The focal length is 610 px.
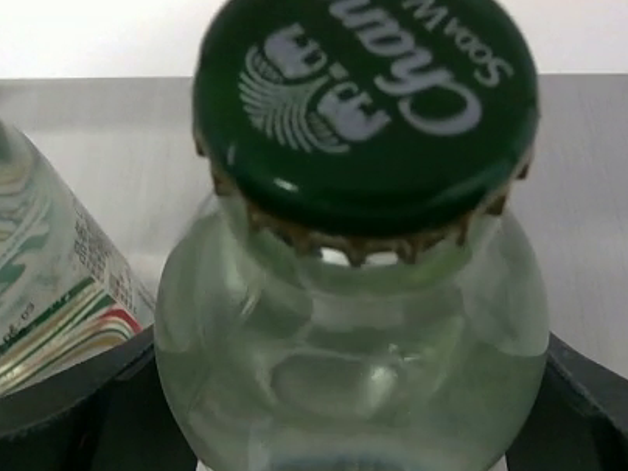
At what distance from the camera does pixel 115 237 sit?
22.8 centimetres

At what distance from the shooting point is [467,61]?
0.205 feet

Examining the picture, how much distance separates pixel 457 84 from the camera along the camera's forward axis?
0.061 meters

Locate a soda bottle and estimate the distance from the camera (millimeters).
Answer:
(352,380), 83 millimeters

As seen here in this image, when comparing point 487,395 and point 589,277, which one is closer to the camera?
point 487,395

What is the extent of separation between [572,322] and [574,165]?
2.58 inches

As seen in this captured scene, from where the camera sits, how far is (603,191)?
22.4cm

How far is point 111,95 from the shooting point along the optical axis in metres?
0.258

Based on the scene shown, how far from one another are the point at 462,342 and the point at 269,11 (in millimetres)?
50

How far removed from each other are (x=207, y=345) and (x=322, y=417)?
0.78 inches

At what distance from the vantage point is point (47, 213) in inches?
5.04

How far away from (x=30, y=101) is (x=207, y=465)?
0.671 feet

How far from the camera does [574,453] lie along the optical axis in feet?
0.267

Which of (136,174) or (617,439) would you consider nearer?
(617,439)

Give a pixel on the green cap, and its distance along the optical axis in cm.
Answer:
[364,84], 6.1 cm

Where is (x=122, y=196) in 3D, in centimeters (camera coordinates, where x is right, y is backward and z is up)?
(-7.1, -23.5, 1.4)

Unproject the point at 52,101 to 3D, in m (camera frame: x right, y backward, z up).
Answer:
(-0.105, -0.258, 0.054)

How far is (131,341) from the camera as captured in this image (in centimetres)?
11.8

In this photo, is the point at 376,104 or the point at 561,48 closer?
the point at 376,104
